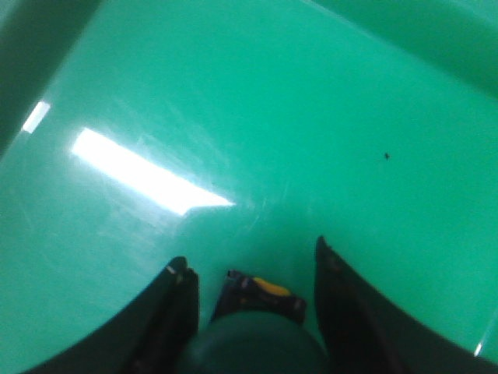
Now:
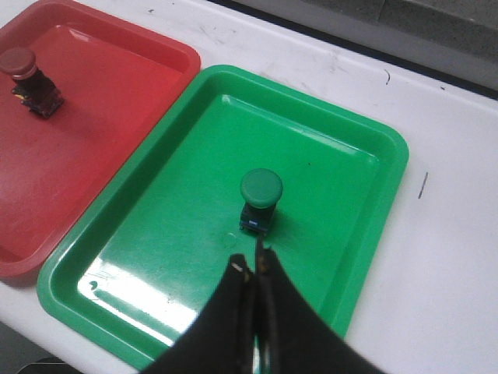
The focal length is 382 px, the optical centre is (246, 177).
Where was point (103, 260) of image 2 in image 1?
out of view
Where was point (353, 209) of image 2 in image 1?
[474, 284]
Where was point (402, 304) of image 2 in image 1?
out of view
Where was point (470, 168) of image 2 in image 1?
out of view
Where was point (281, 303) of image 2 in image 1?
on the gripper
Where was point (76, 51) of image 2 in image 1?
out of view
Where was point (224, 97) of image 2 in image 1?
out of view
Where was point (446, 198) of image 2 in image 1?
out of view
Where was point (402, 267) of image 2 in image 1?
out of view
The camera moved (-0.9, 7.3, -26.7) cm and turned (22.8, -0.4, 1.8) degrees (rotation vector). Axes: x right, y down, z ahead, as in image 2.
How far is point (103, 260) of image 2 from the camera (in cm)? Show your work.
In image 1: out of view, so can't triangulate
Depth by eye ≈ 36.8 cm
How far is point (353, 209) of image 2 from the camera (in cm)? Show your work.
In image 1: (474, 284)
Lens distortion: small
With the camera's turn undone = (474, 284) rotated by (-22.8, 0.4, -1.8) degrees = (536, 471)
Shift in y = 471 - 209 = 262 px
Pixels from centre = 471 - 177 = 294 px
Depth = (focal length * move down - pixels from centre * move ahead) / shift = (382 * 7.3 - 294 * (-26.7)) / 262 = (2788.6 - (-7849.8)) / 262 = 10638.4 / 262 = 40.6 cm
